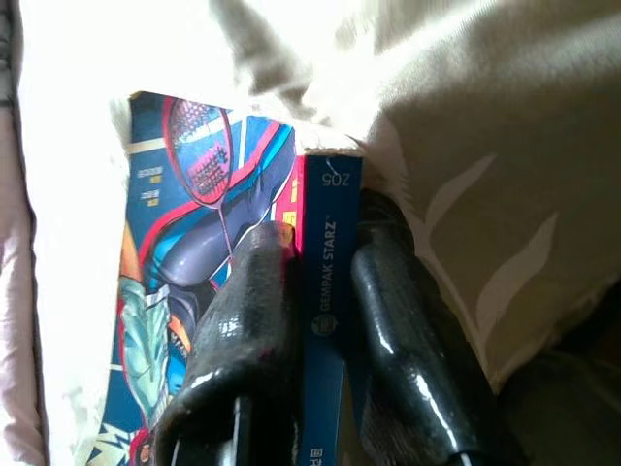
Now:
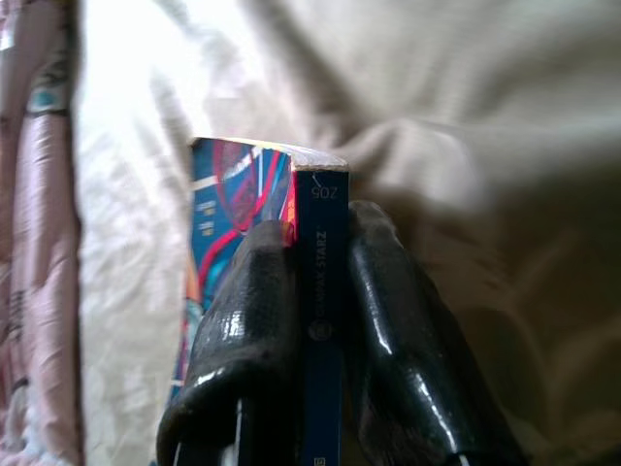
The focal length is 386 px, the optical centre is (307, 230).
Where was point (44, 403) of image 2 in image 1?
[1, 405]
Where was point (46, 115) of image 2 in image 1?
out of view
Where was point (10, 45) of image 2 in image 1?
out of view
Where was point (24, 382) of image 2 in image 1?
out of view
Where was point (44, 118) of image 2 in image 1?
out of view
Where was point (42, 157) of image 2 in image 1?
out of view
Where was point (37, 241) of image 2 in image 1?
out of view
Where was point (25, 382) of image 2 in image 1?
out of view
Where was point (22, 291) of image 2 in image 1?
out of view
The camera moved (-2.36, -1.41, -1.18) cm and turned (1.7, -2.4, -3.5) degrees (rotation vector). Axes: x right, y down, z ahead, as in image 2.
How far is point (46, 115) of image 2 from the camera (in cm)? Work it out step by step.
In image 1: out of view, so can't triangulate
Depth ≈ 59.3 cm
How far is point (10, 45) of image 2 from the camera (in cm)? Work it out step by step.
In image 1: out of view, so can't triangulate
Depth ≈ 59.4 cm
